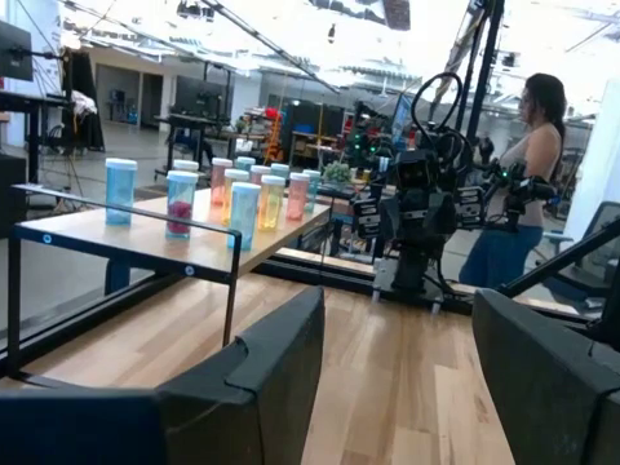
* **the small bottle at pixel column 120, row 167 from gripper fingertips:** 37.2 centimeters
